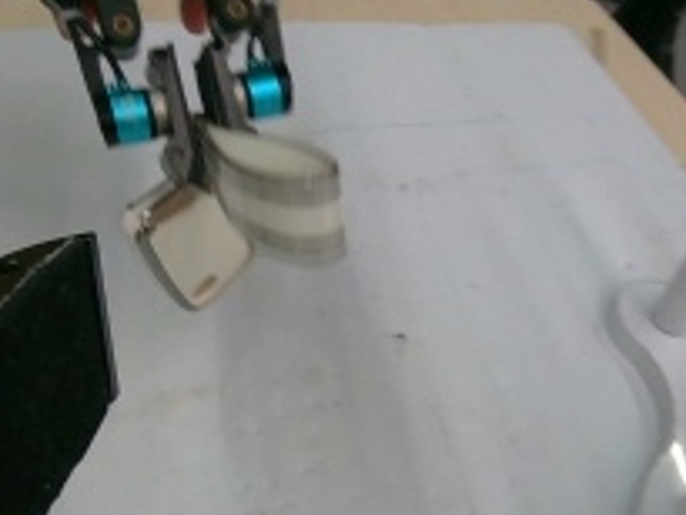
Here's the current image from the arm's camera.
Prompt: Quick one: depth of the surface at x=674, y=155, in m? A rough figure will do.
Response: approximately 0.53 metres

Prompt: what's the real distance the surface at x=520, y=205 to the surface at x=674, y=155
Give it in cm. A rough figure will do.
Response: approximately 16 centimetres

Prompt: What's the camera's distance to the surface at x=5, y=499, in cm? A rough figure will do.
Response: approximately 7 centimetres

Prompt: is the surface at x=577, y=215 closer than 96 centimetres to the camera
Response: yes

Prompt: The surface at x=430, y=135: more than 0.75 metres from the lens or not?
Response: no

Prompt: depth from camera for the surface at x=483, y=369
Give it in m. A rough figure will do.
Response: approximately 0.36 metres

